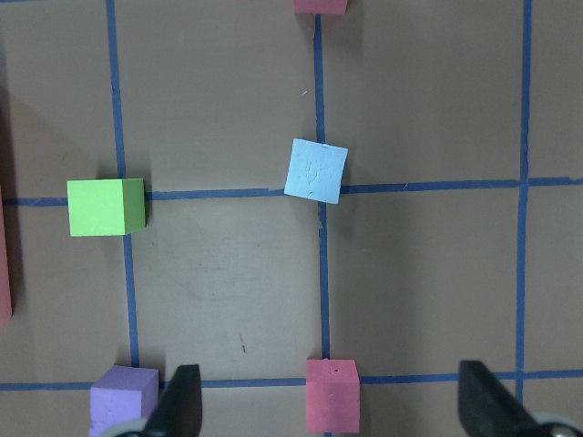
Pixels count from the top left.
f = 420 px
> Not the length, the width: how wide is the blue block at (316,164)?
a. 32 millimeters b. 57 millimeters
b. 57 millimeters
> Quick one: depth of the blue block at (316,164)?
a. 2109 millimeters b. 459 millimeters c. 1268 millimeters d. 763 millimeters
b. 459 millimeters
